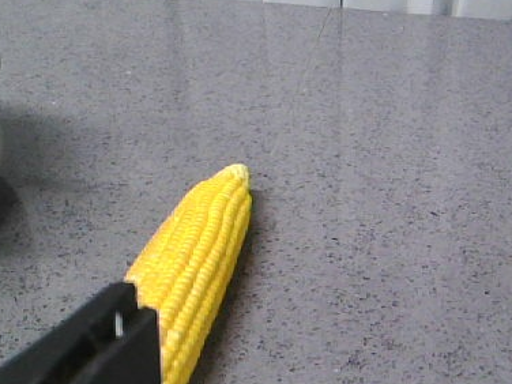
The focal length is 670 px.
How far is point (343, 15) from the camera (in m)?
0.745
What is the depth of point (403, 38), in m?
0.696
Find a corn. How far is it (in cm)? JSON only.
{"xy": [180, 273], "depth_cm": 33.3}
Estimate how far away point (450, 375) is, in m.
0.341
